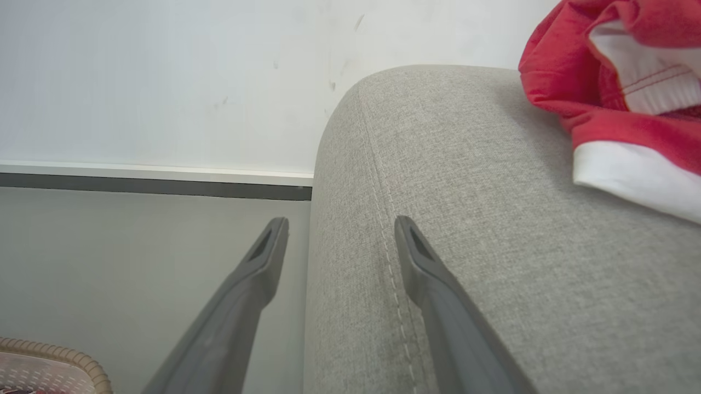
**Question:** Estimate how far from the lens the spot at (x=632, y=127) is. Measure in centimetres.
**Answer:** approximately 10.3 centimetres

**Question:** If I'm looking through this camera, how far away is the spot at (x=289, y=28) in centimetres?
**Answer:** approximately 36.9 centimetres

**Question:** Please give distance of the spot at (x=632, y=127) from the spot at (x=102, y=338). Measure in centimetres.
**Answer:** approximately 56.8 centimetres

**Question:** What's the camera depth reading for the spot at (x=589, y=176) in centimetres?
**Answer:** approximately 10.5 centimetres

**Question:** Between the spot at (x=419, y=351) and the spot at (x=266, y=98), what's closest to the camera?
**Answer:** the spot at (x=419, y=351)

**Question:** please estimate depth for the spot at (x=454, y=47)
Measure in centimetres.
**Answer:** approximately 39.3 centimetres

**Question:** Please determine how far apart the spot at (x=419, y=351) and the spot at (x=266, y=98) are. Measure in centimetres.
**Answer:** approximately 44.9 centimetres

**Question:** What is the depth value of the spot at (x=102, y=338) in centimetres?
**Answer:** approximately 35.4 centimetres

